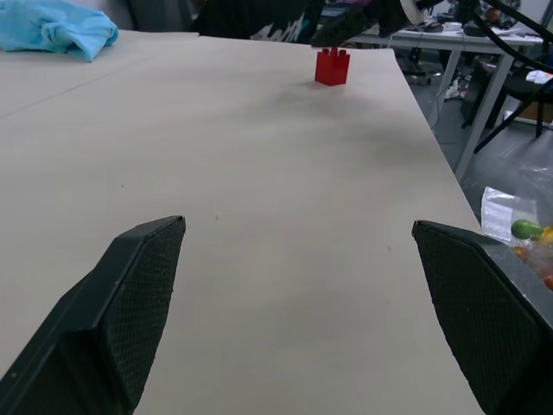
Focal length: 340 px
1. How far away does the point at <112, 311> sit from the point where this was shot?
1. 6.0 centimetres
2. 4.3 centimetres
1
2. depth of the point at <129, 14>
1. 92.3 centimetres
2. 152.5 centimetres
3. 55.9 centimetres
1
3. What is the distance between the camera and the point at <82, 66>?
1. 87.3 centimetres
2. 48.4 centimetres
2
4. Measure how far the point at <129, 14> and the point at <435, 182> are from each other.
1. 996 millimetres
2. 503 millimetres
1
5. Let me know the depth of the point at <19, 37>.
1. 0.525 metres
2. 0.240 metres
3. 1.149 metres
1
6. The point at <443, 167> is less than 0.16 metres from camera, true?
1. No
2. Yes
1
